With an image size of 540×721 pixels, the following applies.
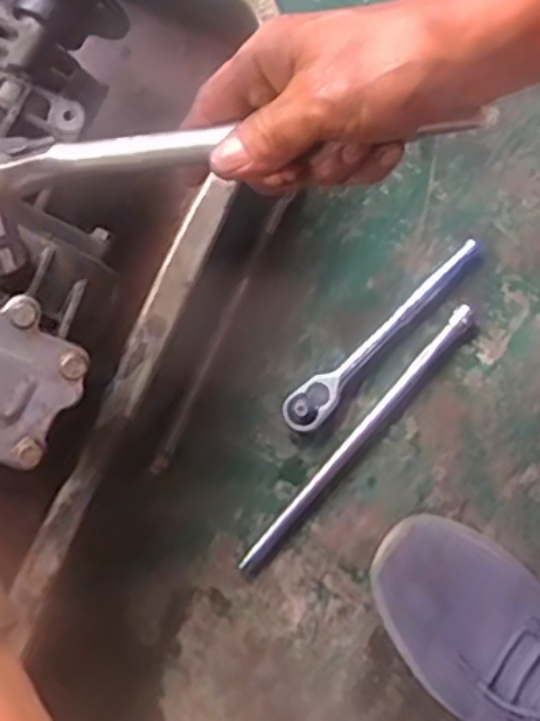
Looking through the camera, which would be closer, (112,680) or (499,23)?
(499,23)

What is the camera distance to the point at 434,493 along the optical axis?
62.0 centimetres

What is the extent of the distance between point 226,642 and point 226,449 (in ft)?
0.429

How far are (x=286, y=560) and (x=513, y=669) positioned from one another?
162 millimetres

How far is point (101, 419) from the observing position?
0.519m

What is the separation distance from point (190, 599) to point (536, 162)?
16.65 inches

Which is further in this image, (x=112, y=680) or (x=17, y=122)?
(x=112, y=680)

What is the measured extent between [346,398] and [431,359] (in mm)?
71

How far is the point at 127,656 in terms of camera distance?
0.629 meters

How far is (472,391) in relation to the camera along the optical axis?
622 millimetres

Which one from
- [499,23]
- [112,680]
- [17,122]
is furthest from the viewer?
[112,680]

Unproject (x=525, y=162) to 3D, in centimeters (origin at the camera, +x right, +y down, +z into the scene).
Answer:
(20.6, -16.0, 61.7)

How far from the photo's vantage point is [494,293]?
24.52 inches

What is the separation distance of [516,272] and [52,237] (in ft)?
1.157

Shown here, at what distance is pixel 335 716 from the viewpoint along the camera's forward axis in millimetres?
621

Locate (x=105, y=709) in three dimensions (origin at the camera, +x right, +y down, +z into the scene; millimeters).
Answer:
(-116, 233, 628)

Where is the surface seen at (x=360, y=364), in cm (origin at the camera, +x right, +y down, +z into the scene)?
(6.7, -0.2, 60.7)

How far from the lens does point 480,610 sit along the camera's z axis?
57.3cm

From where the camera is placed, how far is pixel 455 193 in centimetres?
61.9

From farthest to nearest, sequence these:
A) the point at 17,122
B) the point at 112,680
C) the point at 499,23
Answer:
the point at 112,680 > the point at 17,122 > the point at 499,23

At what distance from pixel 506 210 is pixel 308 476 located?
0.841 ft

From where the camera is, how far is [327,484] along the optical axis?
626mm
